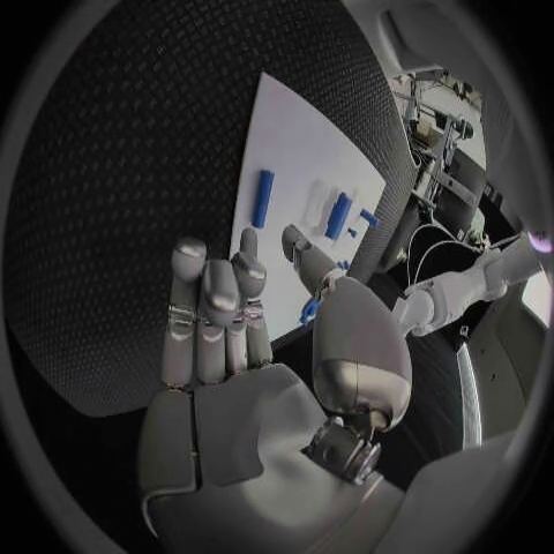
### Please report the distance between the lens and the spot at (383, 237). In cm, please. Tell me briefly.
Close to 55.3 centimeters.

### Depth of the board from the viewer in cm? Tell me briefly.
Somewhere near 14.5 centimeters.

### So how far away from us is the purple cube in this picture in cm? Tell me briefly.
I can't spot any purple cube.

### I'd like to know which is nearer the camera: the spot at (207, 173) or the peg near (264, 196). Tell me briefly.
Pretty sure it's the spot at (207, 173).

